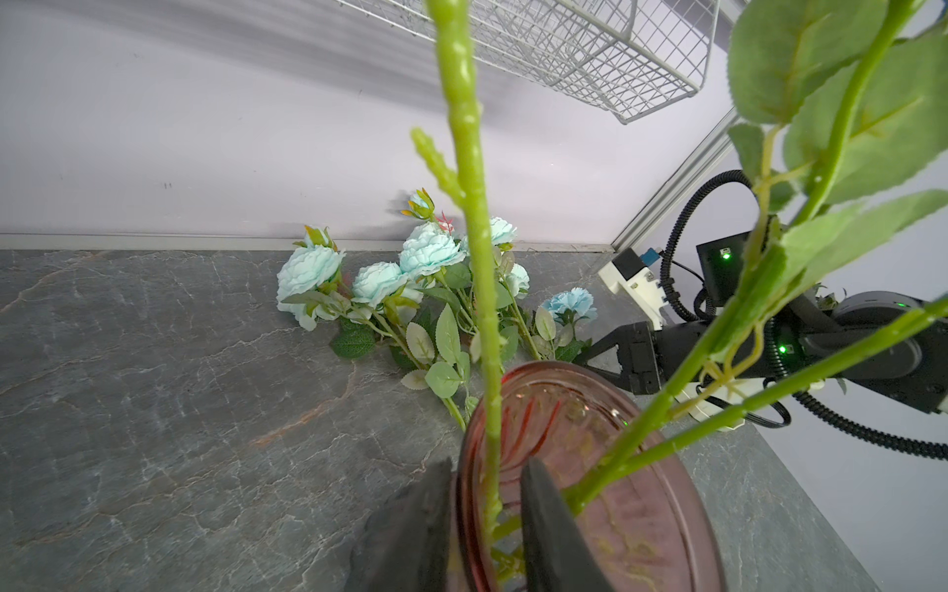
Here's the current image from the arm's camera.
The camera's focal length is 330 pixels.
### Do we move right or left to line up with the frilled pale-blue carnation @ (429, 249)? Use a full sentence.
With respect to the fingers, the frilled pale-blue carnation @ (429, 249) is located on the left.

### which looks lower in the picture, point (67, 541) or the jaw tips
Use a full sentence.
Point (67, 541) is lower in the picture.

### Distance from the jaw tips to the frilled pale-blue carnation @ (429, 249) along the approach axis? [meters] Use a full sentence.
The forward offset of the frilled pale-blue carnation @ (429, 249) from the gripper's fingertips along the tool axis is 0.275 meters.

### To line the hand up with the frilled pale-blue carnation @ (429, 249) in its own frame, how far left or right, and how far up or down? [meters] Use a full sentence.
To center the frilled pale-blue carnation @ (429, 249) on the tool axis, the gripper moves 0.050 meters left and 0.035 meters down.

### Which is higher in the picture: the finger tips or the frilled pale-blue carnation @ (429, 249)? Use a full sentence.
The frilled pale-blue carnation @ (429, 249) is higher in the picture.

